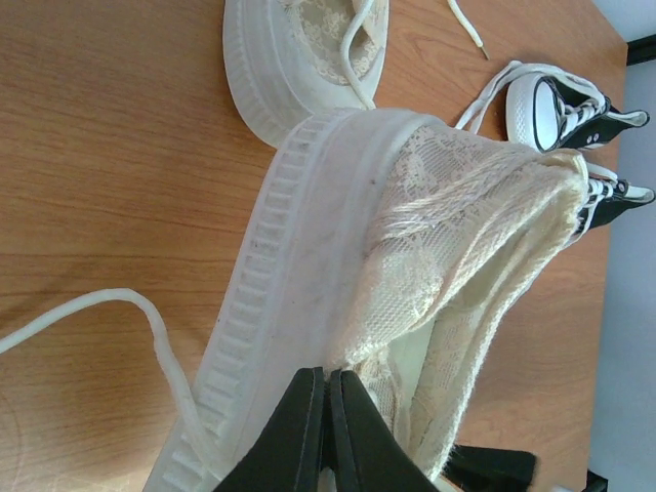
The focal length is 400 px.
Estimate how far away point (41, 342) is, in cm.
18.4
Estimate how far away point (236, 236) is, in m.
0.241
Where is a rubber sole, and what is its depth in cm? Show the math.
Location: (285, 306)
Endpoints: (214, 439), (371, 111)
Size in the image = √((371 - 214)² + (439 - 111)²) = 364 px
True size ≈ 10.8 cm
Distance from the camera = focal length · true size / size in the image = 400 · 10.8 / 364 = 11.9 cm
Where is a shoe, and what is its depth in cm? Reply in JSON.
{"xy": [557, 110], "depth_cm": 40.9}
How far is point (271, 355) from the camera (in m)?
0.111
